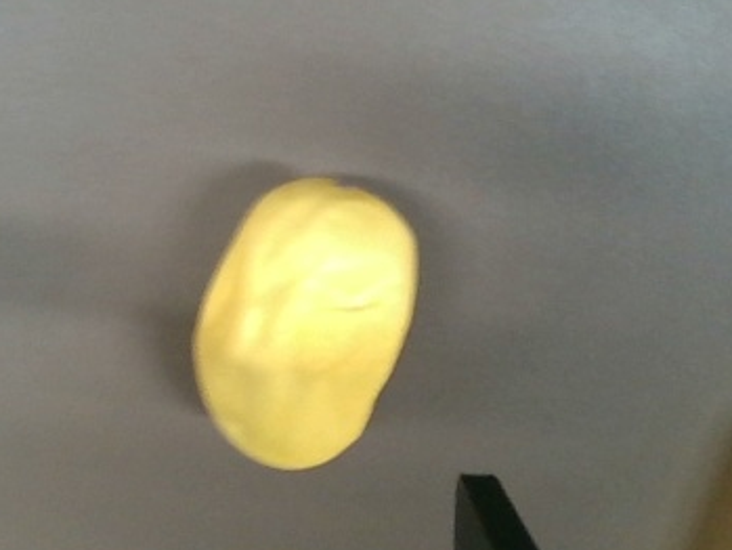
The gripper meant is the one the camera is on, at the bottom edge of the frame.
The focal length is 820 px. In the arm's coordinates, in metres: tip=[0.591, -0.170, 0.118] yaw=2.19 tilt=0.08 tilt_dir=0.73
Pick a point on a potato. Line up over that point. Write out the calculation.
Potato: at (305, 318)
Spot straight below the gripper: (230, 390)
Offset right in the image ≈ 0.021 m
Offset up in the image ≈ 0.023 m
Image right, in the arm's axes = (cos(yaw), sin(yaw)) = (cos(2.19), sin(2.19)) = (-0.580, 0.814)
Image up, in the arm's axes = (-sin(yaw), cos(yaw)) = (-0.814, -0.580)
Move = offset right · image right + offset up · image up = 0.021 · (-0.580, 0.814) + 0.023 · (-0.814, -0.580) = (-0.031, 0.004) m
Target = tip + move = (0.591, -0.170) + (-0.031, 0.004) = (0.560, -0.166) m
Length of the move = √((-0.031)² + 0.004²) = 0.031 m
Lined up before the move (within 0.02 m)? 0.031 ≥ 0.02, so no
